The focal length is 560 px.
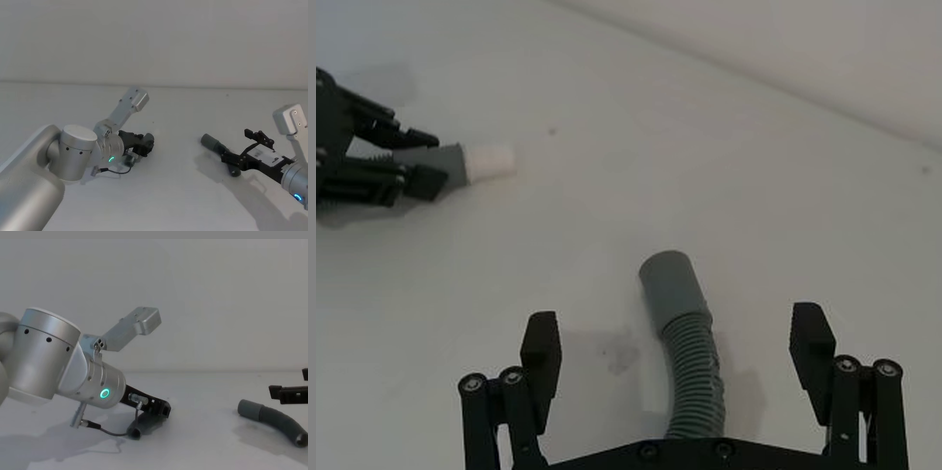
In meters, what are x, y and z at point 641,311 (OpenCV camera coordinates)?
(0.007, 0.038, 0.277)

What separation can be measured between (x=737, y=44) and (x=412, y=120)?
0.269 m

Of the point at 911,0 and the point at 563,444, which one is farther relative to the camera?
the point at 911,0

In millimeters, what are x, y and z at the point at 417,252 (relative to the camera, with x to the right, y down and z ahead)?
(-108, 9, 290)

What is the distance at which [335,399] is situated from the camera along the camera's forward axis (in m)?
0.235

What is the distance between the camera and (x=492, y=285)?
27.9 centimetres

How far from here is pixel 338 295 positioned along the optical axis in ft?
0.881

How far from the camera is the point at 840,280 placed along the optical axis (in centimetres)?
30.4

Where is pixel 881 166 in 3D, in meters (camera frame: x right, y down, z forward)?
(0.170, -0.046, 0.363)

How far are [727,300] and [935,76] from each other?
0.873ft

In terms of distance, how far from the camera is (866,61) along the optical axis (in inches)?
16.61

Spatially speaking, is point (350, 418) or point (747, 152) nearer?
point (350, 418)

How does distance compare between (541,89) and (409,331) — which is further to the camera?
(541,89)

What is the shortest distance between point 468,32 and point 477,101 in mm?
87

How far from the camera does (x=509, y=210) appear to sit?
1.025 ft

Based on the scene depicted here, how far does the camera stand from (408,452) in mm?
225

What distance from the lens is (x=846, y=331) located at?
290mm

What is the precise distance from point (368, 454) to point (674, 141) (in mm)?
238

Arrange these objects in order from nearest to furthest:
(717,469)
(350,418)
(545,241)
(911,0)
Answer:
(717,469) < (350,418) < (545,241) < (911,0)

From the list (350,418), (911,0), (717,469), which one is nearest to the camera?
(717,469)

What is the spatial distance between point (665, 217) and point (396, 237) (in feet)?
0.476

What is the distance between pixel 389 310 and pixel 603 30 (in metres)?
0.278

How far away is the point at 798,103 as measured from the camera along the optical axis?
397 millimetres
